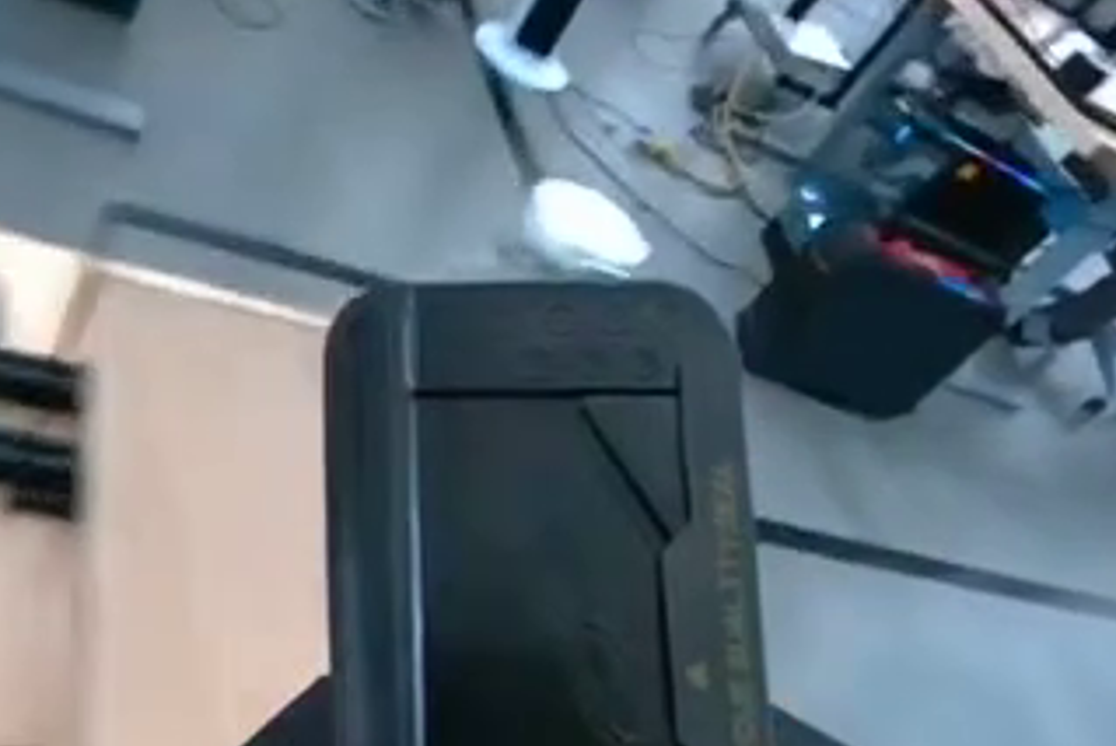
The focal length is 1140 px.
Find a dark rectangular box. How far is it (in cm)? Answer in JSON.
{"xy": [547, 572], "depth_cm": 8.4}
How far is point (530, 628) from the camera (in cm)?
8.3
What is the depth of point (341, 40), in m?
2.842
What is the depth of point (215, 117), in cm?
238.4
